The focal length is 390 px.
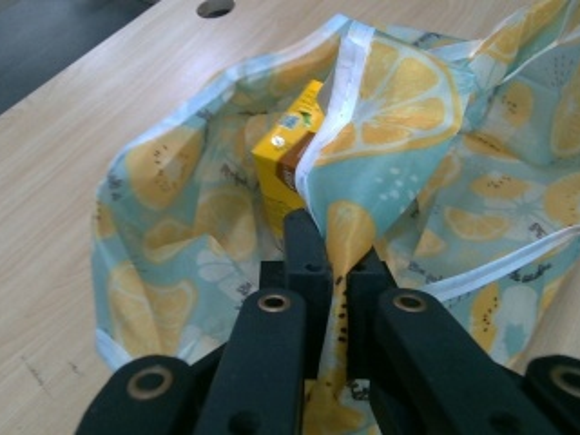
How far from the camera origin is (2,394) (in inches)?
10.06

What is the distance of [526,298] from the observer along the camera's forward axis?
18.4cm

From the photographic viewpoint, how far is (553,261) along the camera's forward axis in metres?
0.179

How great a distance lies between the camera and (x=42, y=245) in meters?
0.319

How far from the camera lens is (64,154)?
14.78 inches

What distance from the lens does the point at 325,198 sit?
0.314ft

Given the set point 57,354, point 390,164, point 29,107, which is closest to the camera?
point 390,164

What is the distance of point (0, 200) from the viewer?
0.352 m

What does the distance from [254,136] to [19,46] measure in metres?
1.870

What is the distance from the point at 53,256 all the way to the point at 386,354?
32.1cm

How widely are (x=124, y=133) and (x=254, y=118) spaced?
22.0cm

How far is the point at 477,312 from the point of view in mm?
180

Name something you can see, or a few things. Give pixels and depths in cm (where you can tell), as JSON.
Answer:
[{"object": "carton", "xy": [287, 153], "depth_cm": 20.1}, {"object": "bag", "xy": [481, 136]}]

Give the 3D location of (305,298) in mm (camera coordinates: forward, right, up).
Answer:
(82, 3, -17)

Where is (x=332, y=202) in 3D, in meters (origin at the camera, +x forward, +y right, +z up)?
(0.095, 0.010, 0.004)

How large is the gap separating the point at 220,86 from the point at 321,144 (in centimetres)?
12.2

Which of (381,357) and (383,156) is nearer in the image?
(381,357)

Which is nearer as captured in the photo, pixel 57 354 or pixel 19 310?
pixel 57 354
